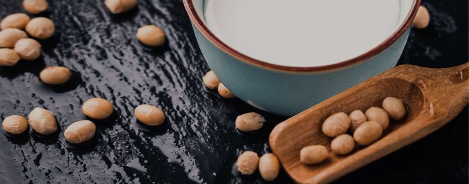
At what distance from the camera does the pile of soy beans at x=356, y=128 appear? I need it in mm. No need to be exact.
approximately 256 mm
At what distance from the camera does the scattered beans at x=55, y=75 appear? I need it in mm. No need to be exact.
approximately 291 mm
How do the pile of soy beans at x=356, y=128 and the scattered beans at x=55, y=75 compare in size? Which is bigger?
the pile of soy beans
